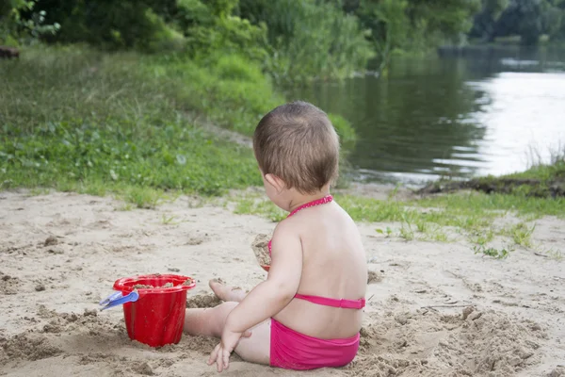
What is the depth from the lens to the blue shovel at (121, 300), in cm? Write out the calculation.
Opposite edges: (99, 304), (138, 293)
True span across the view ≈ 17.3 cm
Span in pixels = √((138 - 99)² + (304 - 293)²) = 41 px
Focal length ≈ 690 px
Depth = focal length × true span / span in pixels = 690 × 17.3 / 41 = 291.1 cm
